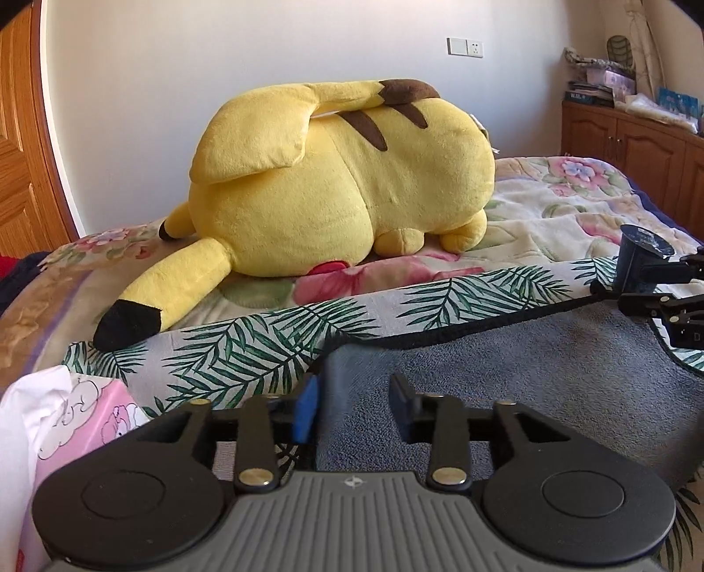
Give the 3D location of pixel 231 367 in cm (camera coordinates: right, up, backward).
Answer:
(-9.2, -4.6, -23.0)

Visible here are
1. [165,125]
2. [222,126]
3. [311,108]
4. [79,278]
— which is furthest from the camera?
[165,125]

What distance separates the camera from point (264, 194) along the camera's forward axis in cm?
30.2

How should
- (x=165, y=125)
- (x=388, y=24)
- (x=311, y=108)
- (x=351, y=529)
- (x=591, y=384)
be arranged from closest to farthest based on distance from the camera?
(x=351, y=529), (x=591, y=384), (x=311, y=108), (x=388, y=24), (x=165, y=125)

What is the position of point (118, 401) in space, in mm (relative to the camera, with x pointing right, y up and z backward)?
(-136, -56, -146)

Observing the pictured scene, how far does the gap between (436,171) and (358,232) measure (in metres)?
0.115

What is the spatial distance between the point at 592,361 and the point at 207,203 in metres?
0.377

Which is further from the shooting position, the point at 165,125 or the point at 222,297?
the point at 165,125

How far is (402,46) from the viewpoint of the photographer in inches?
40.56

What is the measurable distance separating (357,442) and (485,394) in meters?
0.083

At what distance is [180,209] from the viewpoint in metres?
0.448

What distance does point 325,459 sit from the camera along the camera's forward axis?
0.519 ft

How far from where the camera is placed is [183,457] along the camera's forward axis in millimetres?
62

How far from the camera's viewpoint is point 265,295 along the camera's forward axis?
1.090 feet

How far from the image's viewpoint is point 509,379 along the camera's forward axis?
0.190 m

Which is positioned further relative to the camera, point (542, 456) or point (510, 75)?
point (510, 75)

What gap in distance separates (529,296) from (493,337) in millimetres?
80

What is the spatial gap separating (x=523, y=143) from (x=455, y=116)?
52.98 inches

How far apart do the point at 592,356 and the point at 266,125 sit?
346mm

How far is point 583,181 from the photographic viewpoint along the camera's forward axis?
0.596 meters

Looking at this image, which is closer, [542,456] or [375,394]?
[542,456]

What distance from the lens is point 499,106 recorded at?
1216 mm

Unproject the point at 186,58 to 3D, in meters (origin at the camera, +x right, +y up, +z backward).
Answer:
(-0.677, 0.989, -0.902)
